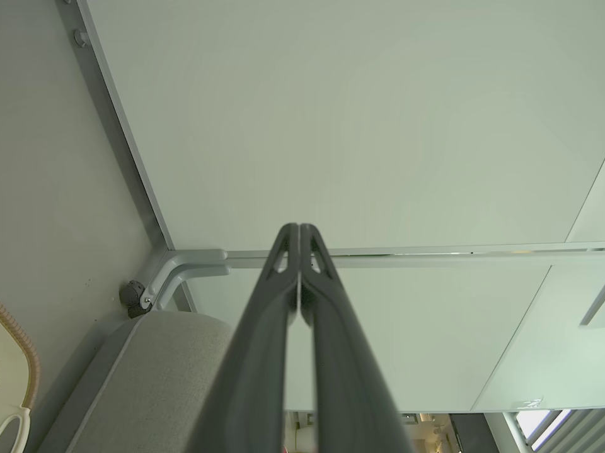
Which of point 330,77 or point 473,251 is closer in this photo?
point 330,77

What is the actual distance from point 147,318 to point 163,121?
18.10 inches

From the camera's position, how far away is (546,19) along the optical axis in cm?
56.1

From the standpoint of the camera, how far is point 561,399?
1.397 metres

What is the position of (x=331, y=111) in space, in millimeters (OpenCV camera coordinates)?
(65, -256, 679)

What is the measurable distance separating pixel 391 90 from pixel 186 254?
72.0cm

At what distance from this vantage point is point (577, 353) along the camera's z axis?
119.9 cm

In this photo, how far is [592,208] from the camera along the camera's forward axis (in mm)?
813

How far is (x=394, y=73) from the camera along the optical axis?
24.75 inches

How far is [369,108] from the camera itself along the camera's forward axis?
0.672 meters

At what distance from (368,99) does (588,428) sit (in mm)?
3605

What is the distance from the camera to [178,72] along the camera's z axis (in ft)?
2.086

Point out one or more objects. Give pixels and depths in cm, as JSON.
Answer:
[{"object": "seat", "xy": [163, 377], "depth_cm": 56.9}]

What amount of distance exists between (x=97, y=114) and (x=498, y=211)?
1045mm

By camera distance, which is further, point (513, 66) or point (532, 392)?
point (532, 392)

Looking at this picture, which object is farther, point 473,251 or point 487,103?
point 473,251

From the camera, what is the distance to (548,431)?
3.014 meters

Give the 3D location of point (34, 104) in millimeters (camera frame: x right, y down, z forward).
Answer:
(-507, -231, 540)
